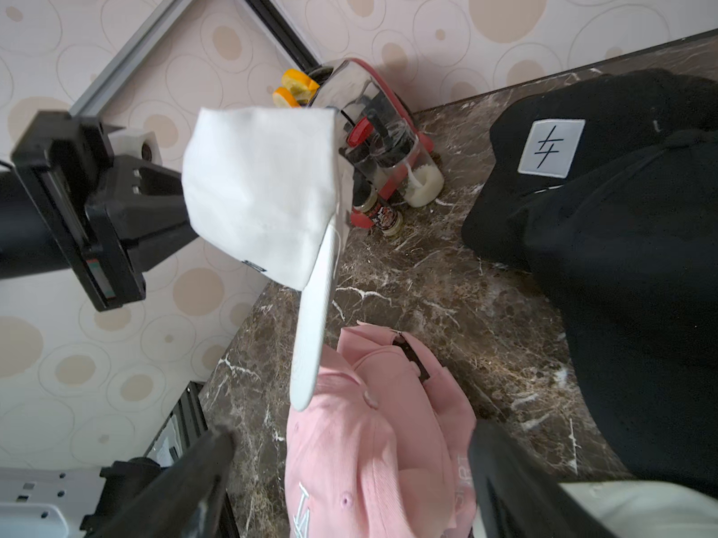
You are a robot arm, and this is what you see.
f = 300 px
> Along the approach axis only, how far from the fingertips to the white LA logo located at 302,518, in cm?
5.4 centimetres from the fingertips.
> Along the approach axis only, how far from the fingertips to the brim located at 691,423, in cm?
5.9 centimetres from the fingertips.
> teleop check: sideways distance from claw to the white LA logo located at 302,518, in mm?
Roughly 37 millimetres to the left for the white LA logo located at 302,518.
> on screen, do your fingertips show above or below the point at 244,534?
In the picture, the fingertips are above the point at 244,534.
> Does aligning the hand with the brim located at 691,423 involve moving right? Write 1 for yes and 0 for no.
1
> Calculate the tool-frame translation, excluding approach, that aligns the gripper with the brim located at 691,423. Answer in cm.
To line the gripper up with the brim located at 691,423 in its own frame, it should move 19.8 centimetres to the right and 6.7 centimetres down.
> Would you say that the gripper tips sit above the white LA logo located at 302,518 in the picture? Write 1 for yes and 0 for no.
1.
